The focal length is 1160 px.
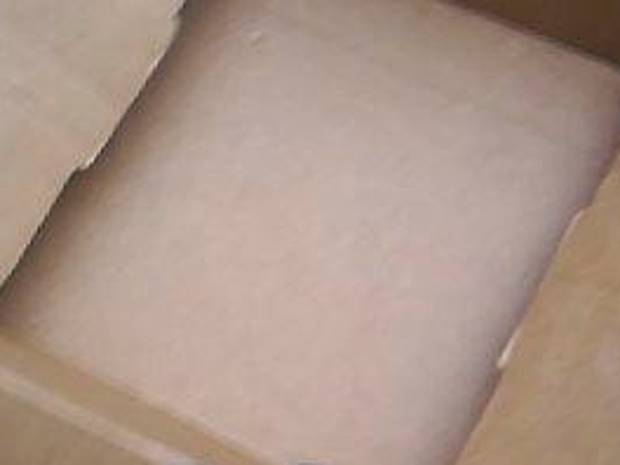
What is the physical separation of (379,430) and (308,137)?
0.103 meters

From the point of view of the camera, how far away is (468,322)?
0.384 meters

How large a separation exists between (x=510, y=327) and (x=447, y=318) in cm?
2.1

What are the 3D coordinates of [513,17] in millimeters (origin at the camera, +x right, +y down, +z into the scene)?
(70, -74, 406)

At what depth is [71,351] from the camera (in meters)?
0.386

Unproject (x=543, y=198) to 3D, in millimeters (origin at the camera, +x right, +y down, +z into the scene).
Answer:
(78, -11, 394)

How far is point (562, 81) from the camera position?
0.404m

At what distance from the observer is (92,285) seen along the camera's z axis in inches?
15.43

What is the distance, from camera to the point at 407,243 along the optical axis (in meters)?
0.392

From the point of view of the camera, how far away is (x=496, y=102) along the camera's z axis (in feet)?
1.322

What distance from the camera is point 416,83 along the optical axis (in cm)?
40.6

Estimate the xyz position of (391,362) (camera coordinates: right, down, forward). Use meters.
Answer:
(0.026, 0.043, 0.382)

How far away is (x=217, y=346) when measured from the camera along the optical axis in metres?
0.385

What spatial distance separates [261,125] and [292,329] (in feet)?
0.240

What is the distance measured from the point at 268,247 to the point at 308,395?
52mm

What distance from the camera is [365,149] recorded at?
0.400 meters

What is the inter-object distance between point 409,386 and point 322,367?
0.029m
